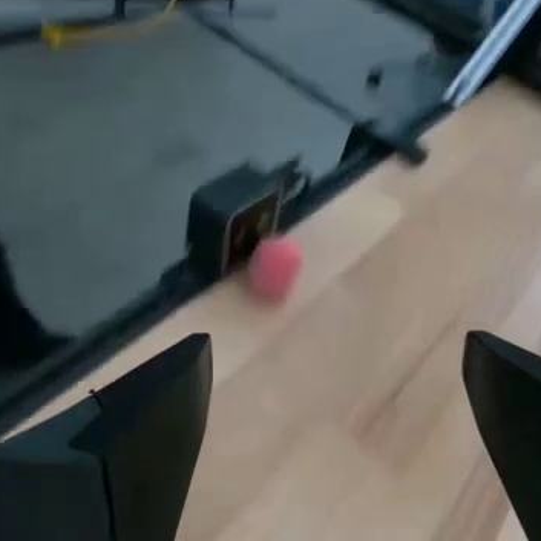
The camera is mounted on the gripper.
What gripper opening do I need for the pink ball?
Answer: 26 millimetres
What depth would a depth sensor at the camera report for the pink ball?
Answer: 268 millimetres
